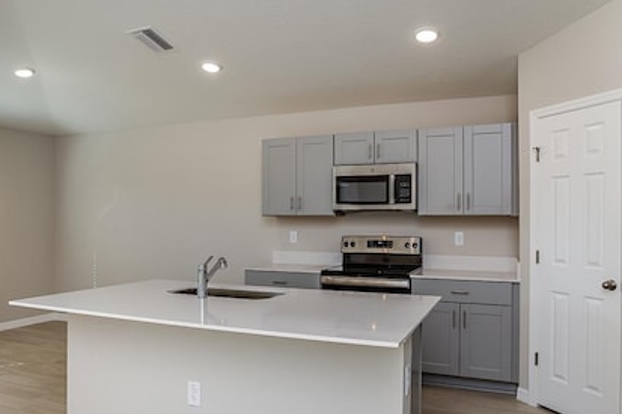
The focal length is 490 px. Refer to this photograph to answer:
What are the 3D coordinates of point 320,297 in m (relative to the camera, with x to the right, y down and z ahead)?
(0.05, 0.50, 2.67)

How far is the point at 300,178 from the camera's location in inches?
185

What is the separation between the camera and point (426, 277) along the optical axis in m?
3.86

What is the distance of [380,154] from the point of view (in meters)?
4.35

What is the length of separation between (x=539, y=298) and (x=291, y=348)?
6.74 feet

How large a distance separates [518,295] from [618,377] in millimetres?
893

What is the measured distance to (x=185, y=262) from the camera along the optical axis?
5614 mm

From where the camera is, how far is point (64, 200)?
636 centimetres

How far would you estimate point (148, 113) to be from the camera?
208 inches

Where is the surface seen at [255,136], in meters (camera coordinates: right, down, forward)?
(-0.60, -0.75, 5.30)

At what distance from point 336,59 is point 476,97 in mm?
1511

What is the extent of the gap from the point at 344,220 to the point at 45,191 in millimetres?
4010

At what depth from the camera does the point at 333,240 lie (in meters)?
4.89

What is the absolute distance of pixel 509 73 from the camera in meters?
3.85

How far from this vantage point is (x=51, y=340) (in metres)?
5.12

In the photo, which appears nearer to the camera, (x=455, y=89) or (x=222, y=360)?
(x=222, y=360)

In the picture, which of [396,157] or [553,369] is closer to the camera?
[553,369]

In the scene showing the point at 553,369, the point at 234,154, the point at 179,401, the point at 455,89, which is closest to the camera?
the point at 179,401

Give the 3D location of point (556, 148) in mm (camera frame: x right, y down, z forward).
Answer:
(1619, -384, 3288)

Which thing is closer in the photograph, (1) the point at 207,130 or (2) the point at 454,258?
(2) the point at 454,258

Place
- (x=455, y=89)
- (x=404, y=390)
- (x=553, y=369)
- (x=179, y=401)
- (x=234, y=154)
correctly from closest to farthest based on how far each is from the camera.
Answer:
(x=404, y=390) → (x=179, y=401) → (x=553, y=369) → (x=455, y=89) → (x=234, y=154)

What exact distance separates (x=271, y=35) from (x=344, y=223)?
2.11m

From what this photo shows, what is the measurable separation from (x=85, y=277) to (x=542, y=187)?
5.33 metres
